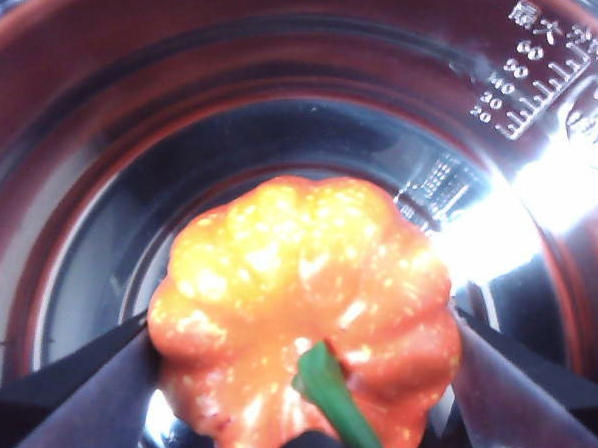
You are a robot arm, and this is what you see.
Along the viewing direction, how far away is the pumpkin seen at 302,313? Don't guess: give 'absent' if it isn't shown.

4.2 inches or so.

Camera-to-point at 560,27 range?

The camera is 4.7 inches from the point at 560,27.

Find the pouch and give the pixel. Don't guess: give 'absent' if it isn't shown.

absent

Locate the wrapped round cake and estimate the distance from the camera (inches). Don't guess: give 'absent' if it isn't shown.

absent

